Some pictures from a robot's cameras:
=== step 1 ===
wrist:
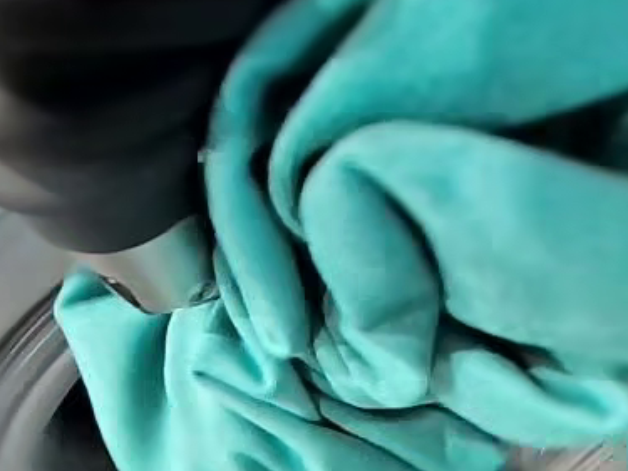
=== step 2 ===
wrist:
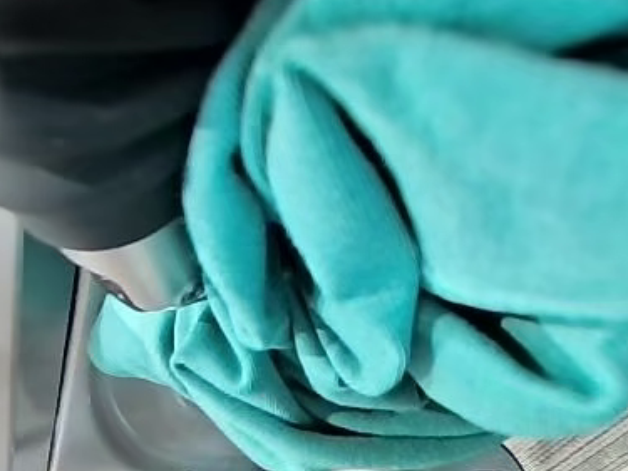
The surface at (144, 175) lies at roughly 93 mm from the camera.
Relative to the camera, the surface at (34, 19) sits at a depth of 68 mm.
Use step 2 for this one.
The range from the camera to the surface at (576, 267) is 61 mm.
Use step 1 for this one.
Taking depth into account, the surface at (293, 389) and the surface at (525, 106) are 54 mm apart.
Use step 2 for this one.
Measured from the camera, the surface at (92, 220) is 97 mm away.
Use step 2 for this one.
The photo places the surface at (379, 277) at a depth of 71 mm.
